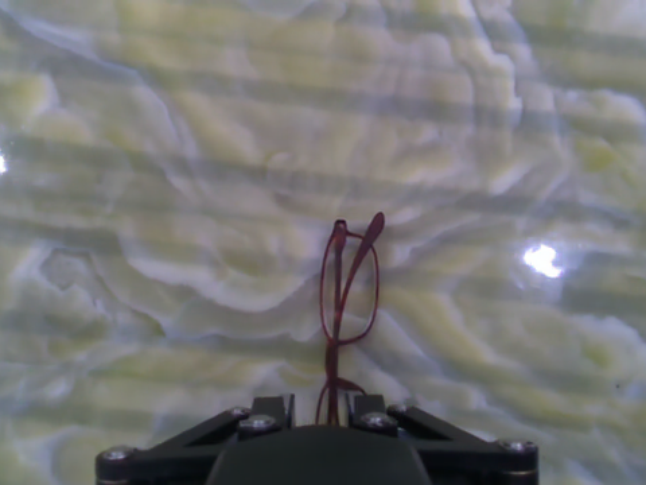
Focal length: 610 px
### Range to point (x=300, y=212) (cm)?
28.5 centimeters

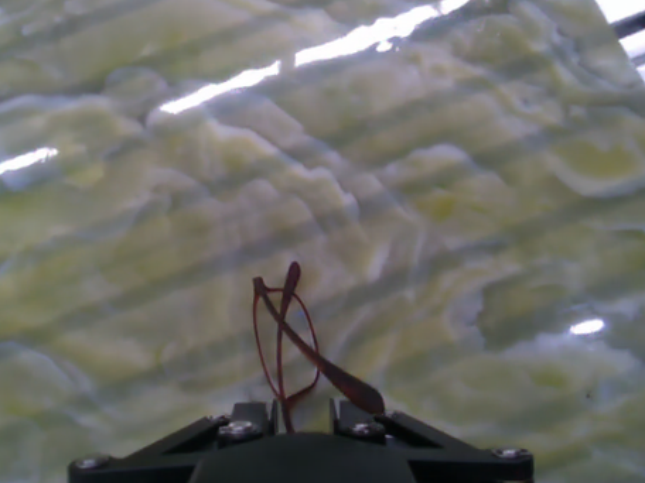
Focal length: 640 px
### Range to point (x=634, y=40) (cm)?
33.0 centimeters

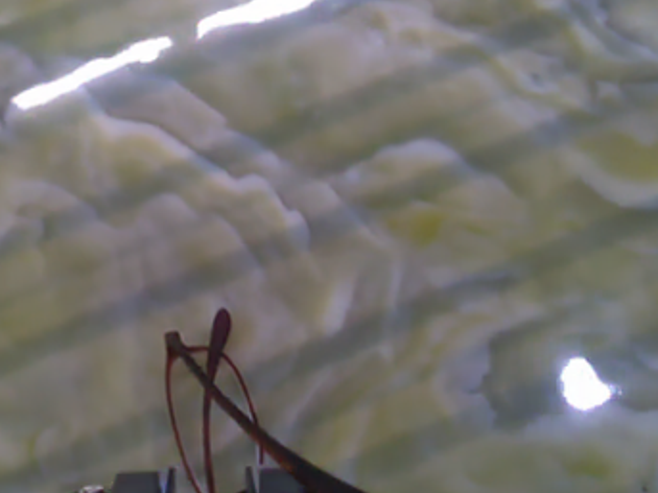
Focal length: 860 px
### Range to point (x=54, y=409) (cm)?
28.4 centimeters

